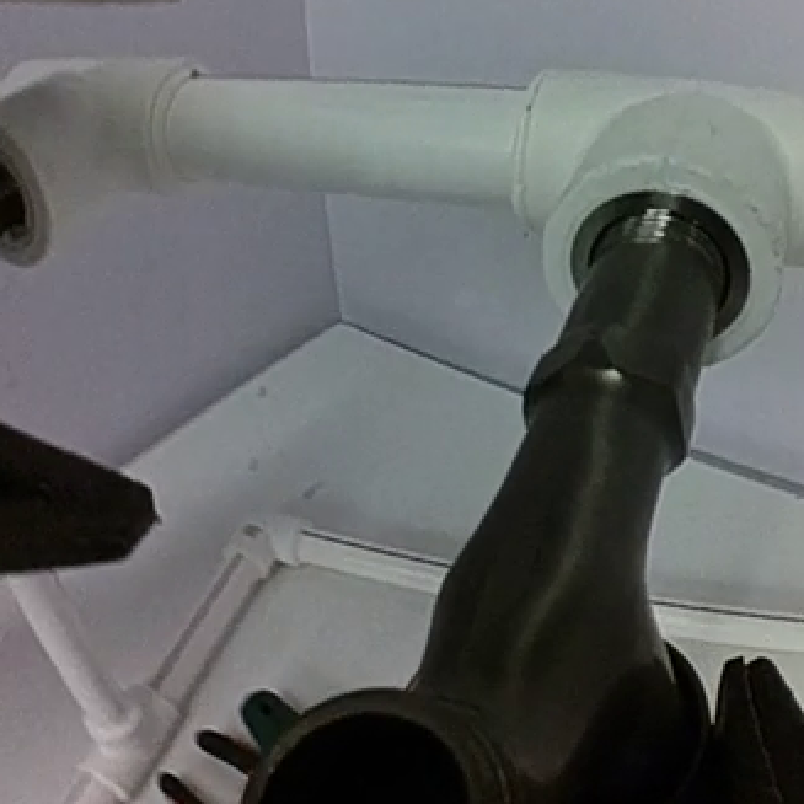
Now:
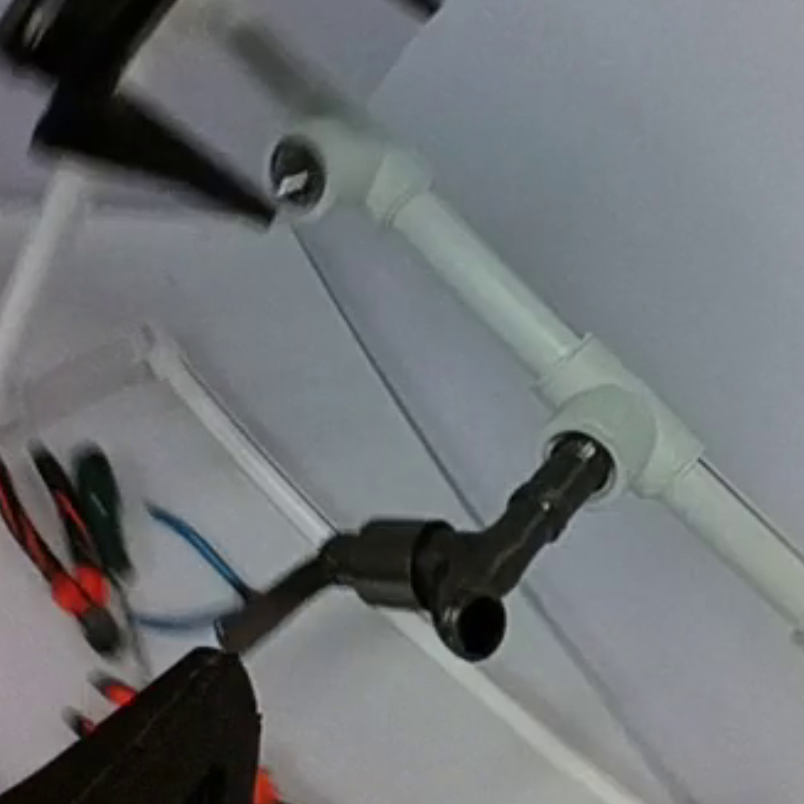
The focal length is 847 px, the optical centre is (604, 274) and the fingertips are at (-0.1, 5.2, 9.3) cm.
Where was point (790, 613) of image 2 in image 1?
out of view
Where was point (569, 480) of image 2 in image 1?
[640, 301]
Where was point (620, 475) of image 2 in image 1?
[754, 245]
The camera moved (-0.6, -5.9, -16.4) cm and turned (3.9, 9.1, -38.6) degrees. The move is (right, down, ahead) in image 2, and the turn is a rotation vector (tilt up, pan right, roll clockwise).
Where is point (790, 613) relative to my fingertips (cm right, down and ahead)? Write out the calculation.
Match in image 1: out of view, so can't triangulate
Estimated depth ≈ 31.0 cm
Right of the camera ≈ 7.3 cm
Down from the camera ≈ 13.3 cm
From the fingertips = (right, down, depth) - fingertips = (7.3, 13.3, 31.0) - (-0.1, 5.2, 9.3) = (7.4, 8.1, 21.7) cm
Is that point where the fingertips would close? no
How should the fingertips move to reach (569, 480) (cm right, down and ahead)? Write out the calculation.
Match in image 1: (640, 301)
Lens distortion: small
With the camera's turn undone = (640, 301) rotated by (-3.9, -9.1, 38.6) degrees = (471, 328)
Parallax in y = 328 - 480 = -152 px
Pixels from centre = 328 - 274 = 54 px
Depth = (focal length * move down - pixels from centre * move ahead) / parallax = (847 * (-5.9) - 54 * (-16.4)) / (-152) = (-4997.3 - (-885.6)) / (-152) = -4111.7 / (-152) = 27.1 cm
Right of the camera ≈ -1.2 cm
Down from the camera ≈ 6.7 cm
From the fingertips = (right, down, depth) - fingertips = (-1.2, 6.7, 27.1) - (-0.1, 5.2, 9.3) = (-1.1, 1.5, 17.8) cm
Is that point where the fingertips would close? no
